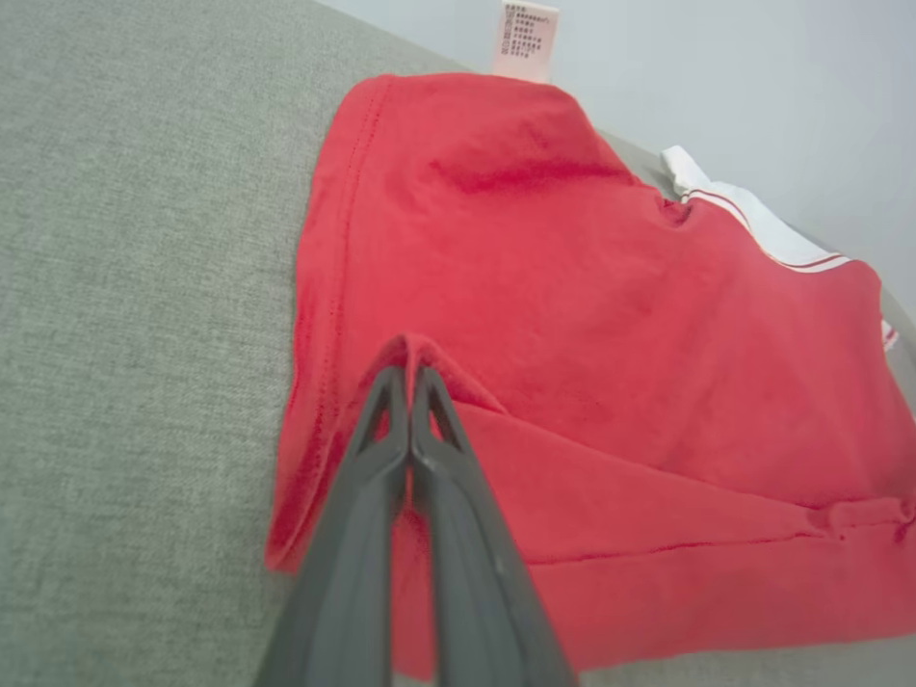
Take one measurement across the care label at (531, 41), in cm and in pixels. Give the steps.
Real span ≈ 2.5 cm
Endpoints: (497, 36), (553, 45)
Span in pixels = √((553 − 497)² + (45 − 36)²) = 57 px
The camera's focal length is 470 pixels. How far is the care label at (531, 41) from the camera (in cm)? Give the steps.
Distance = focal length × real span ÷ span in pixels = 470 × 2.5 ÷ 57 = 20.6 cm
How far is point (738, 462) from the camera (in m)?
0.20
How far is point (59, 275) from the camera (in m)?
0.12
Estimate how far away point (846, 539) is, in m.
0.19
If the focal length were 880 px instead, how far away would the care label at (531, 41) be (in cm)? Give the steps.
Distance = focal length × real span ÷ span in pixels = 880 × 2.5 ÷ 57 = 38.6 cm
